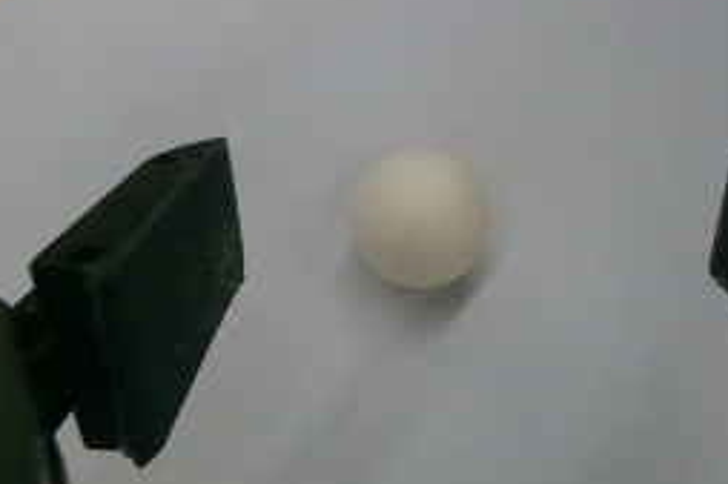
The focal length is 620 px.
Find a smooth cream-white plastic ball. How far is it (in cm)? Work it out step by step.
Position in the image: (419, 213)
Edges: (419, 147), (419, 287)
Size in pixels = 287 - 147 = 140 px
Physical size ≈ 3.8 cm
Distance from the camera = focal length · physical size / size in pixels = 620 · 3.8 / 140 = 16.8 cm
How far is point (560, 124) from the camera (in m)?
0.23
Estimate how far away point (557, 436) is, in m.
0.17
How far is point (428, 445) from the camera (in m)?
0.17
